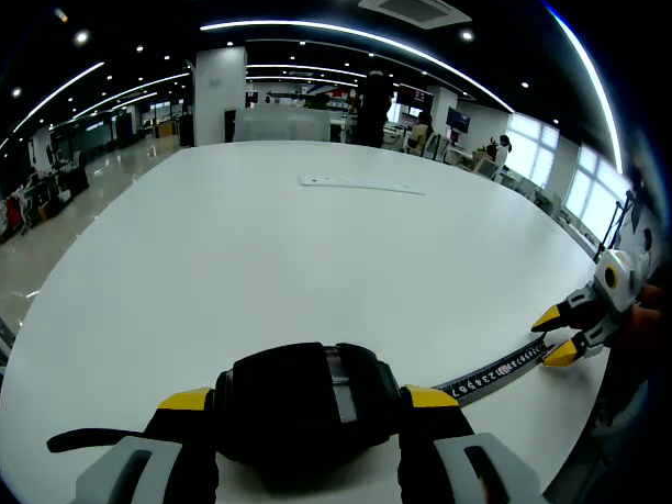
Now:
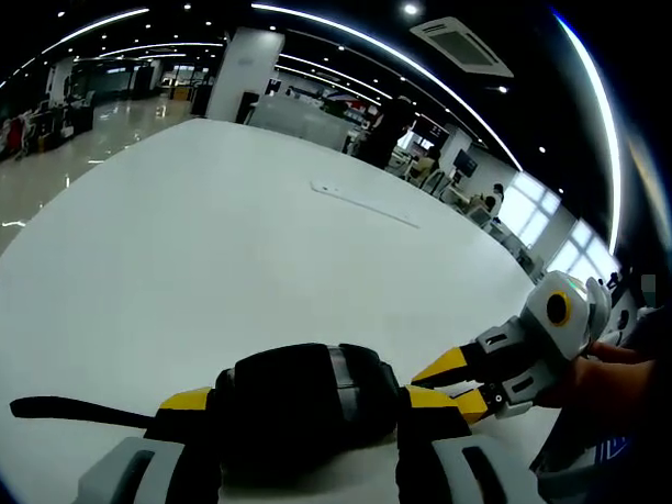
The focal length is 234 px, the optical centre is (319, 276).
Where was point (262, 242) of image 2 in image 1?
[261, 249]
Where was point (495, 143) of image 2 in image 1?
[480, 92]
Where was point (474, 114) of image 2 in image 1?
[451, 69]
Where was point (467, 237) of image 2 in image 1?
[479, 193]
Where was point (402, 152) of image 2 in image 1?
[394, 126]
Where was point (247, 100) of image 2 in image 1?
[229, 118]
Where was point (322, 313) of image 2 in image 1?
[331, 305]
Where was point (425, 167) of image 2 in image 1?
[420, 134]
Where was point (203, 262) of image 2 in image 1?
[206, 284]
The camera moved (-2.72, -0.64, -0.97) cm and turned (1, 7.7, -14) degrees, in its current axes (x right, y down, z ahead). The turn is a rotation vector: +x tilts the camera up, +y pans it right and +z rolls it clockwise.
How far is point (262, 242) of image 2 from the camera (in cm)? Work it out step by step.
Same point in image 1: (261, 249)
Lens distortion: small
With the camera's turn undone = (261, 249) rotated by (-1, -7.7, 14) degrees = (235, 234)
Disparity in x = 235 - 262 = -27 px
Pixels from centre = 235 - 319 = -84 px
Depth = (focal length · move right - pixels from centre · move ahead) / disparity = (234 · (-2.72) - (-84) · (-0.97)) / (-27) = (-636.48 - 81.48) / (-27) = -717.96 / (-27) = 26.6 cm
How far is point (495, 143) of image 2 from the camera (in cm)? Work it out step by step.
Same point in image 1: (480, 92)
Lens distortion: too large to triangulate
Depth ≈ 390.9 cm
